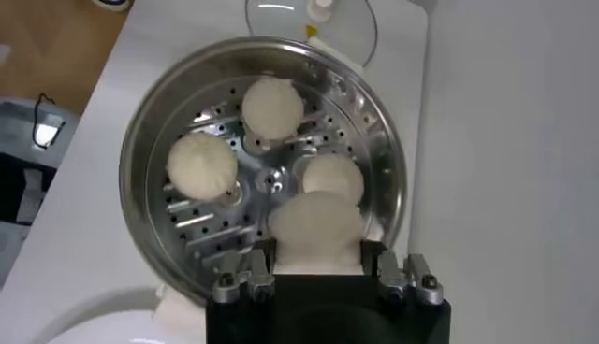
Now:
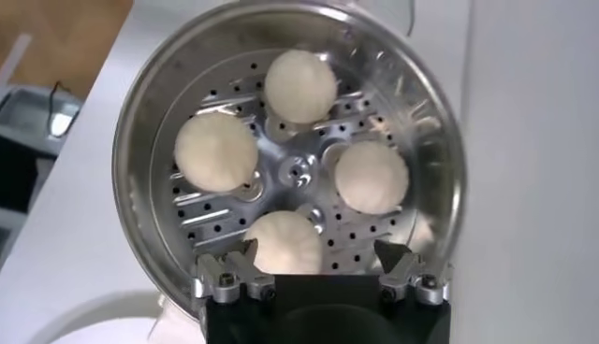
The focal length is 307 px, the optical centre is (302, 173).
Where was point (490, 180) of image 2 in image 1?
[443, 182]
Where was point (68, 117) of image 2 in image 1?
[53, 128]
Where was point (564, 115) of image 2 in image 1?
[505, 124]
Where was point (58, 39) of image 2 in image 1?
[39, 50]
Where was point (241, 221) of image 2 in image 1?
[225, 223]
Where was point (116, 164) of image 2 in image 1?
[121, 180]
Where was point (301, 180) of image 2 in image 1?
[275, 188]
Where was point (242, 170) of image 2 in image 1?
[225, 181]
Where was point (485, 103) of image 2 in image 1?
[439, 113]
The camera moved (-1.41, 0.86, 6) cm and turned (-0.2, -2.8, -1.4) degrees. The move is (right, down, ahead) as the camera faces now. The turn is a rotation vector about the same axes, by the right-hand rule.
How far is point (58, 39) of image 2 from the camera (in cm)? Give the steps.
Match in image 1: (39, 50)
Lens distortion: small
Without the rotation = (39, 50) rotated by (0.2, 2.8, 1.4) degrees = (67, 48)
Shift in x = 67 - 58 = 9 px, too small to triangulate
Depth ≈ 118.1 cm
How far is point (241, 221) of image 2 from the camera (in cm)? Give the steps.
Match in image 1: (225, 223)
Lens distortion: small
Without the rotation = (225, 223) rotated by (0.2, 2.8, 1.4) degrees = (240, 220)
Shift in x = 240 - 241 = -1 px, too small to triangulate
Depth ≈ 30.4 cm
